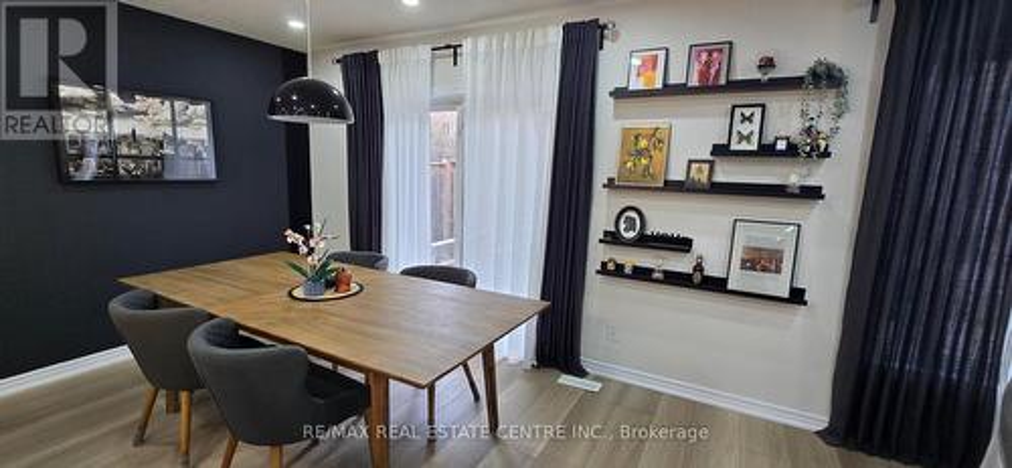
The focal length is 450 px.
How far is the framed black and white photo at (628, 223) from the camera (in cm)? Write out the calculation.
Endpoints: (630, 205), (629, 241)
Actual size ≈ 22.8 cm
Size in pixels = √((630 - 629)² + (241 - 205)²) = 36 px
Distance from the camera = focal length · actual size / size in pixels = 450 · 22.8 / 36 = 285.0 cm
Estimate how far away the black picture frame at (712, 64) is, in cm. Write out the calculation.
Endpoints: (687, 63), (730, 63)
Actual size ≈ 23.8 cm
Size in pixels = 730 - 687 = 43 px
Distance from the camera = focal length · actual size / size in pixels = 450 · 23.8 / 43 = 249.1 cm
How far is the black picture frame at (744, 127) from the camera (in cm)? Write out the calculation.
Endpoints: (747, 103), (747, 151)
Actual size ≈ 26.2 cm
Size in pixels = 151 - 103 = 48 px
Distance from the camera = focal length · actual size / size in pixels = 450 · 26.2 / 48 = 245.6 cm
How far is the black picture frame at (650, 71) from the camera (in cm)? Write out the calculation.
Endpoints: (647, 48), (647, 89)
Actual size ≈ 24.6 cm
Size in pixels = 89 - 48 = 41 px
Distance from the camera = focal length · actual size / size in pixels = 450 · 24.6 / 41 = 270.0 cm
